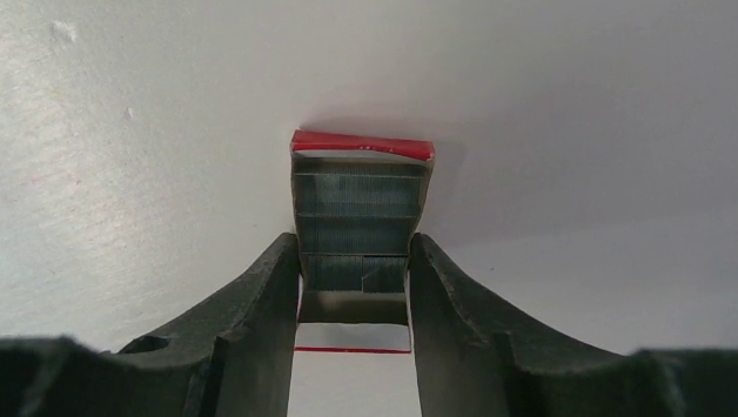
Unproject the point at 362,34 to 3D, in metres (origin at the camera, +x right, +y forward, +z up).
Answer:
(-0.002, 0.127, 0.044)

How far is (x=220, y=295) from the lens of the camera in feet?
0.32

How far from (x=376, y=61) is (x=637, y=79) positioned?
71mm

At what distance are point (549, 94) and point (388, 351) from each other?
0.09 meters

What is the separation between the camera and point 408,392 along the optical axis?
0.596ft

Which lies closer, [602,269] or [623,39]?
[623,39]

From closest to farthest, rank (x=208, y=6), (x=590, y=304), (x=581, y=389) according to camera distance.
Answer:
1. (x=581, y=389)
2. (x=208, y=6)
3. (x=590, y=304)

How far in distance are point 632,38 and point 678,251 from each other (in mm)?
72

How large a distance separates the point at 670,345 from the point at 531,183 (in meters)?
0.09

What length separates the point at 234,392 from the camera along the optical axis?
6.7cm

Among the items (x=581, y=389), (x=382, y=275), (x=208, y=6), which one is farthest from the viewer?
(x=382, y=275)

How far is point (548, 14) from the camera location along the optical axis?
4.99 inches

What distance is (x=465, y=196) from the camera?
0.487ft

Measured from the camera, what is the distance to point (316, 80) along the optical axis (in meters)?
0.13

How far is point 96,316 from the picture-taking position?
161 mm

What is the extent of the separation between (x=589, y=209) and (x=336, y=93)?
0.273 ft

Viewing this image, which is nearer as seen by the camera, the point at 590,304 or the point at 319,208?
the point at 319,208

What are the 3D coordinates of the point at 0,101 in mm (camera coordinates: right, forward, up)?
(-97, 129, 28)

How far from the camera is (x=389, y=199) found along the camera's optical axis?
0.448 ft

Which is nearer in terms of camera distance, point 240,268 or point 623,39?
point 623,39

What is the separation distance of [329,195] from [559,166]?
67 millimetres

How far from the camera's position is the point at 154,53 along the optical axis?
0.13m

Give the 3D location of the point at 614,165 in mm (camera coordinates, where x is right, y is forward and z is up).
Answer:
(71, 146, 13)
